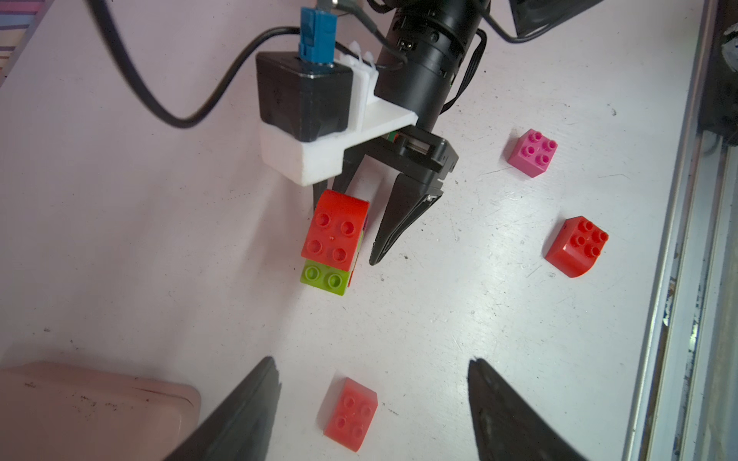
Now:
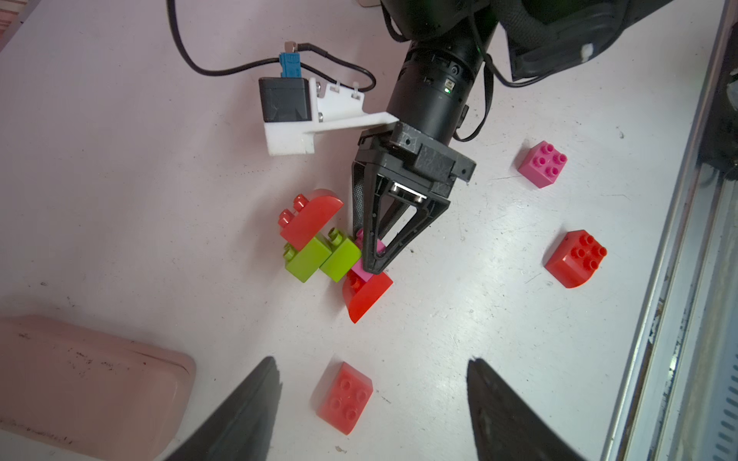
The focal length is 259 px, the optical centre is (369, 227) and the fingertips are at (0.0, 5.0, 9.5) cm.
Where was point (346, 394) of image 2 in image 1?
[350, 411]
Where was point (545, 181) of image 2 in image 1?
[537, 170]
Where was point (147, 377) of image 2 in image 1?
[150, 414]
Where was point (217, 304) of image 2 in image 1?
[216, 332]
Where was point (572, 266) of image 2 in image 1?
[574, 254]
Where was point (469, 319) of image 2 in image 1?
[471, 321]
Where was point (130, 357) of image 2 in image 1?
[133, 395]
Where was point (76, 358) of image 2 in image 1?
[80, 402]
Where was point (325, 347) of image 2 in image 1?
[327, 364]
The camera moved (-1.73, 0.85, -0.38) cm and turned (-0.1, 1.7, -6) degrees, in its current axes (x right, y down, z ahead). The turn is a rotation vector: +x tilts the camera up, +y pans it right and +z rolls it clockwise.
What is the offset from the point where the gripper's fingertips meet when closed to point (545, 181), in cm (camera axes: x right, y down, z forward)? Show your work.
Match in image 1: (537, 170)
Lens distortion: small
Without the rotation = (537, 170) rotated by (0.1, -1.7, 6) degrees = (531, 188)
Parallax in x = 531 - 545 = -14 px
Pixels from centre = 531 - 369 = 162 px
Depth = (focal length * move right - pixels from centre * move ahead) / parallax = (259 * (-1.73) - 162 * (-0.38)) / (-14) = (-448.07 - (-61.56)) / (-14) = -386.51 / (-14) = 27.6 cm
Right of the camera ~ 18.9 cm
Down from the camera ~ -4.6 cm
From the fingertips = (right, down, depth) - fingertips = (18.9, -4.6, 27.6) - (0.0, 5.0, 9.5) = (18.9, -9.6, 18.1) cm
Between the fingers? no
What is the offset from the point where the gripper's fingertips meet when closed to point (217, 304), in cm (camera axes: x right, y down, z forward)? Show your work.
Match in image 1: (216, 332)
Lens distortion: small
Without the rotation = (216, 332) rotated by (0.1, -1.7, 6) degrees = (195, 316)
Parallax in x = 195 - 217 = -22 px
Pixels from centre = 195 - 369 = -174 px
Depth = (focal length * move right - pixels from centre * move ahead) / parallax = (259 * (-1.73) - (-174) * (-0.38)) / (-22) = (-448.07 - 66.12) / (-22) = -514.19 / (-22) = 23.4 cm
Right of the camera ~ -13.7 cm
Down from the camera ~ 6.6 cm
From the fingertips = (right, down, depth) - fingertips = (-13.7, 6.6, 23.4) - (0.0, 5.0, 9.5) = (-13.7, 1.6, 13.9) cm
Between the fingers? no
